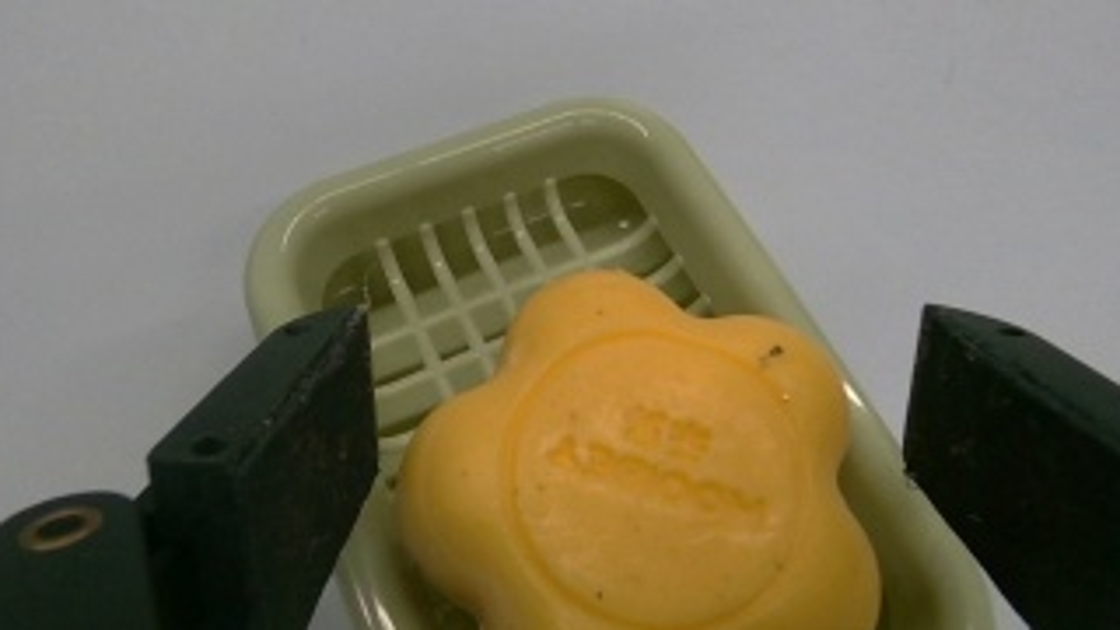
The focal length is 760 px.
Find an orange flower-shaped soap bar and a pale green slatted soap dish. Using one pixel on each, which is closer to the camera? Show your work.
Orange flower-shaped soap bar: pixel (628, 523), depth ≈ 9.1 cm
Pale green slatted soap dish: pixel (572, 190), depth ≈ 15.3 cm
Compare the depths: 9.1 < 15.3
Answer: orange flower-shaped soap bar
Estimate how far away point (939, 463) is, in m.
0.09
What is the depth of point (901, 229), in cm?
17.6
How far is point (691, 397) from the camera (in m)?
0.10
